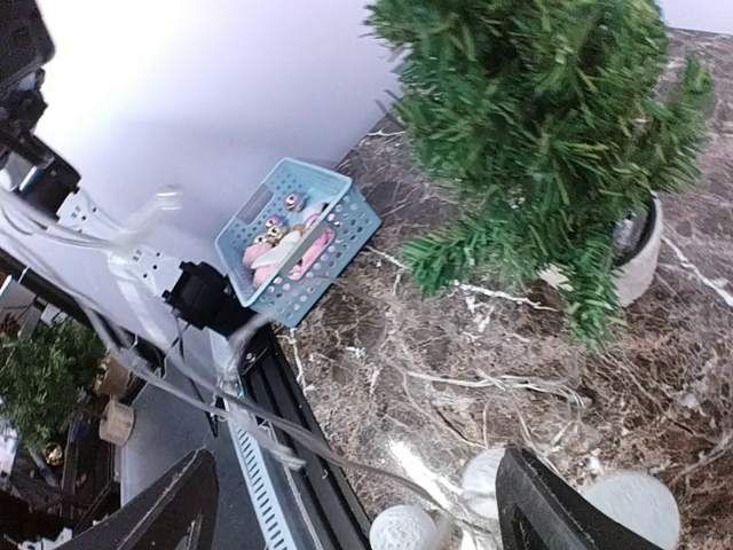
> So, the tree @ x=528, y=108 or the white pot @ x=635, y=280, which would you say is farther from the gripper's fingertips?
the white pot
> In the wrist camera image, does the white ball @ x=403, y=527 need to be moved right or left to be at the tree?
right
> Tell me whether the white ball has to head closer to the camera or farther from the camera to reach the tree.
closer
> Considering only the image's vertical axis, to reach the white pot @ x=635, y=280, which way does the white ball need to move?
up
